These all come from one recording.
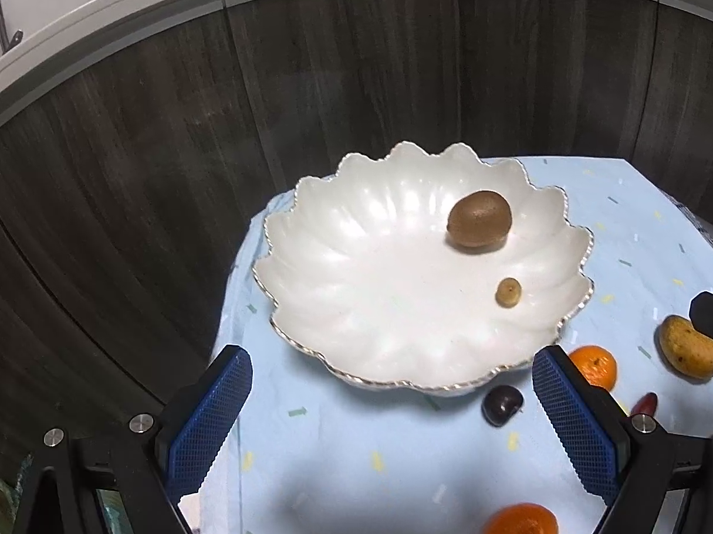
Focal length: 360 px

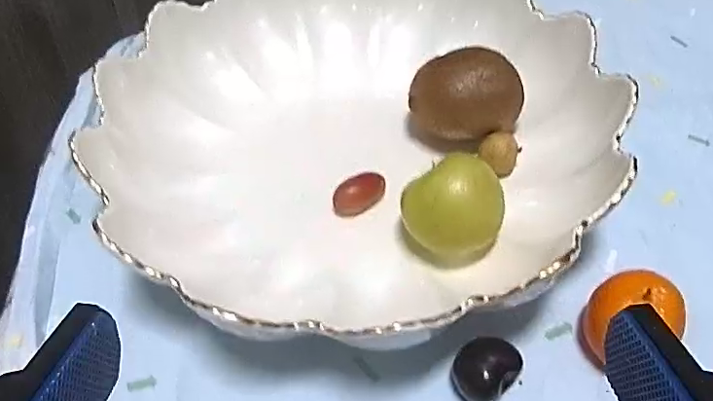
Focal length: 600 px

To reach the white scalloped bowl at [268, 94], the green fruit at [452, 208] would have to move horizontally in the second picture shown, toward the left.
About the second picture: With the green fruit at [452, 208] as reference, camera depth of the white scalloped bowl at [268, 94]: farther.
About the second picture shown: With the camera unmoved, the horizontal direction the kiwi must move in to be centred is left.
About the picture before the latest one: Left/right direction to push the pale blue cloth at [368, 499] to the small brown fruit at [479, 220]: right.
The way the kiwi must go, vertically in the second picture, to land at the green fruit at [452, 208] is down.
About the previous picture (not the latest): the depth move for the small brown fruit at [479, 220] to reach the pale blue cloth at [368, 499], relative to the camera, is closer
